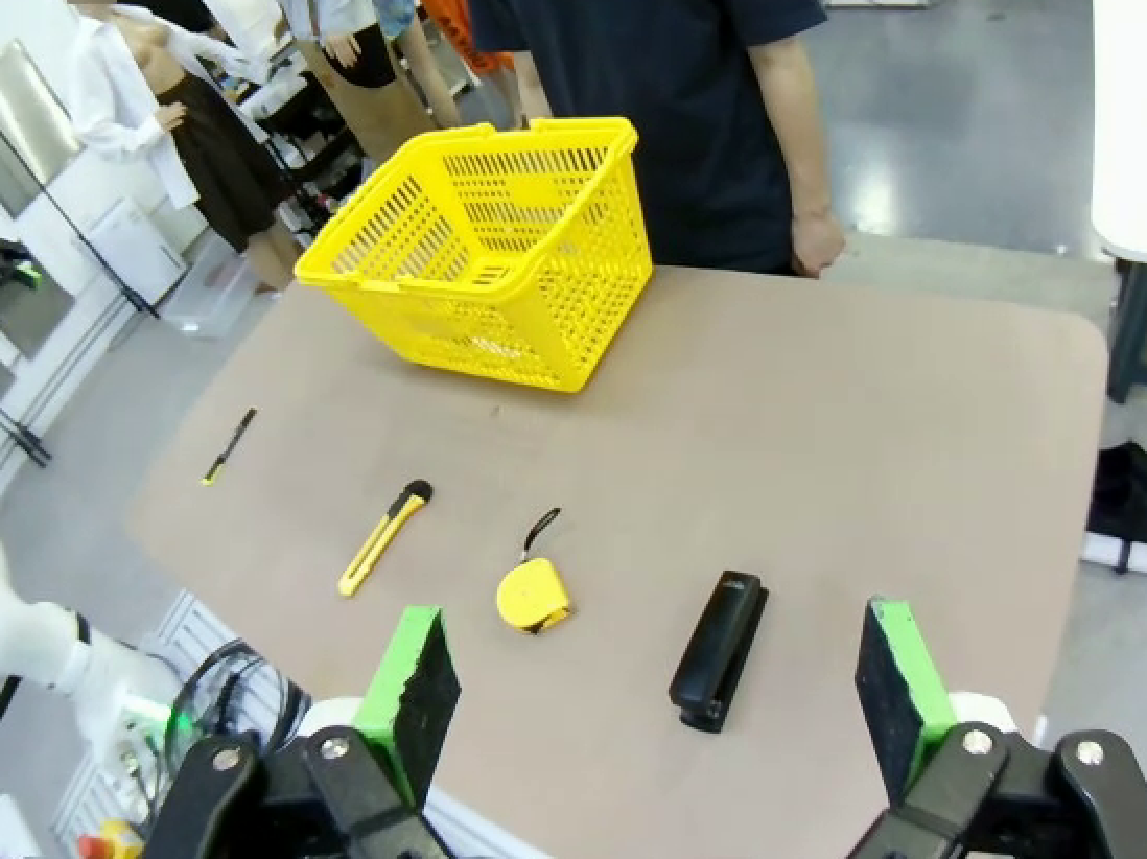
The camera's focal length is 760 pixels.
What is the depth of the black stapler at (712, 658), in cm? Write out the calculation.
Real size ≈ 12.2 cm
Opposite edges: (688, 727), (744, 573)
Apparent size = √((744 - 688)² + (727 - 573)²) = 164 px
Depth = focal length × real size / apparent size = 760 × 12.2 / 164 = 56.5 cm
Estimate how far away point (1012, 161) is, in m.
2.19
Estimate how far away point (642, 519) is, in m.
0.66
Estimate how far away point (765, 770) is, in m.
0.49
